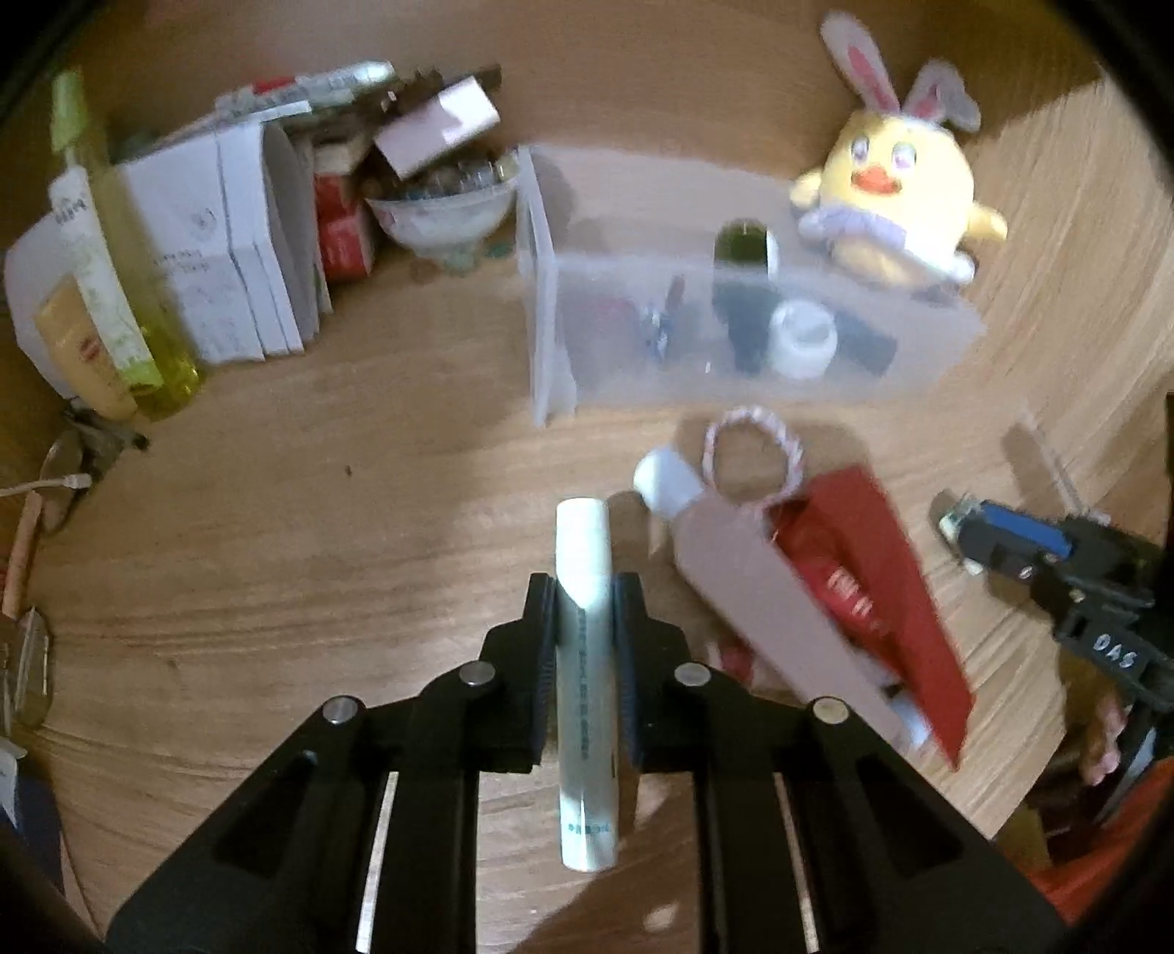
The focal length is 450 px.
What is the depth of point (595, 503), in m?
0.130
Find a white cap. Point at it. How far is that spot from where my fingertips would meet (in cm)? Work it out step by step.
Where the fingertips would meet: at (584, 592), depth ≈ 13.1 cm
White cap: at (666, 481), depth ≈ 15.7 cm
Forward = object depth - fingertip depth = 15.7 - 13.1 = 2.6 cm
Right of the fingertips ≈ 2.9 cm
Down from the fingertips ≈ -3.2 cm
Distance = √(forward² + right² + down²) = √(2.6² + 2.9² + (-3.2)²) = 5.0 cm
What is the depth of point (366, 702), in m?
0.118
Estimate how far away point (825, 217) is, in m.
0.276
